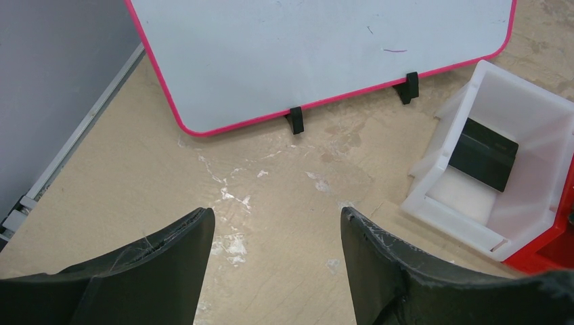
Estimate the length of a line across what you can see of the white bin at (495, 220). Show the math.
Actual size ≈ 18.4 cm
Opposite edges: (460, 240), (534, 85)
Size in pixels = sqrt((534 - 460)^2 + (240 - 85)^2) = 172 px
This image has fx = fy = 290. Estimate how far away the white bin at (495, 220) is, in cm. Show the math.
Depth = focal length * actual size / size in pixels = 290 * 18.4 / 172 = 31.0 cm
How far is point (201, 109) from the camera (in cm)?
32.6
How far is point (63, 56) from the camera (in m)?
0.342
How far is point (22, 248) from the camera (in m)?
0.319
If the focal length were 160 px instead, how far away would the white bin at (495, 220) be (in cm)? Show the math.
Depth = focal length * actual size / size in pixels = 160 * 18.4 / 172 = 17.1 cm
